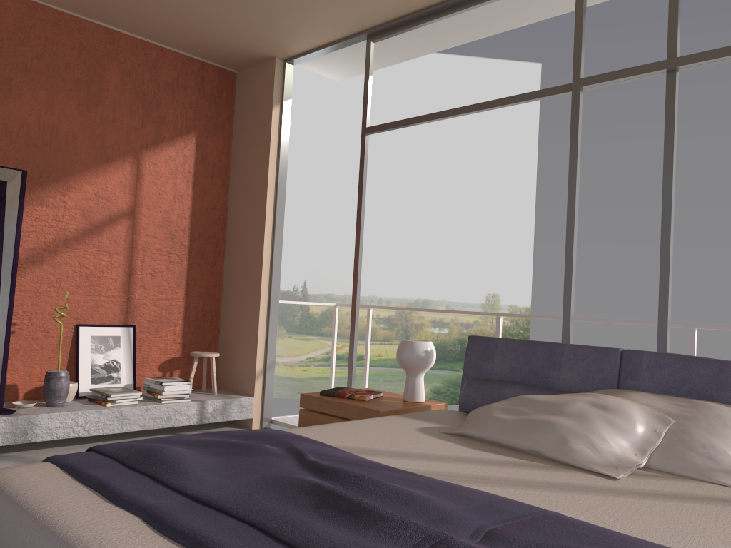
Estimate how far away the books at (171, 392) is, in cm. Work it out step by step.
Opposite edges: (143, 388), (191, 391)
Physical span ~ 37.5 cm
Apparent span = sqrt((191 - 143)**2 + (391 - 388)**2) = 48 px
Focal length ~ 630 px
Depth = focal length * physical span / apparent span = 630 * 37.5 / 48 = 492.2 cm
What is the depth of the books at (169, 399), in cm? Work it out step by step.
Opposite edges: (143, 398), (190, 400)
Physical span ~ 36.5 cm
Apparent span = sqrt((190 - 143)**2 + (400 - 398)**2) = 47 px
Depth = focal length * physical span / apparent span = 630 * 36.5 / 47 = 489.3 cm
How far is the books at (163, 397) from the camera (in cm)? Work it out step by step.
Opposite edges: (142, 395), (190, 398)
Physical span ~ 36.8 cm
Apparent span = sqrt((190 - 142)**2 + (398 - 395)**2) = 48 px
Depth = focal length * physical span / apparent span = 630 * 36.8 / 48 = 483.0 cm
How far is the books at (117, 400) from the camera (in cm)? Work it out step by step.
Opposite edges: (85, 397), (142, 400)
Physical span ~ 41.6 cm
Apparent span = sqrt((142 - 85)**2 + (400 - 397)**2) = 57 px
Depth = focal length * physical span / apparent span = 630 * 41.6 / 57 = 459.8 cm
